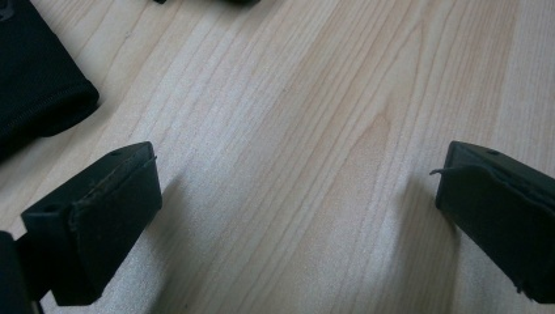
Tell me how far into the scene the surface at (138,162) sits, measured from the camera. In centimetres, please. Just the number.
7.1
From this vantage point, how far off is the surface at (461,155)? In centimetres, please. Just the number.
7.6
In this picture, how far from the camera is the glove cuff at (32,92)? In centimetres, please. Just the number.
9.7
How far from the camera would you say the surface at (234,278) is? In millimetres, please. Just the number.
86
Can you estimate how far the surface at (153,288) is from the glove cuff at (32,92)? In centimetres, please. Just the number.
7.9
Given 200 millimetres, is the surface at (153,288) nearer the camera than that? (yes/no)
Yes.
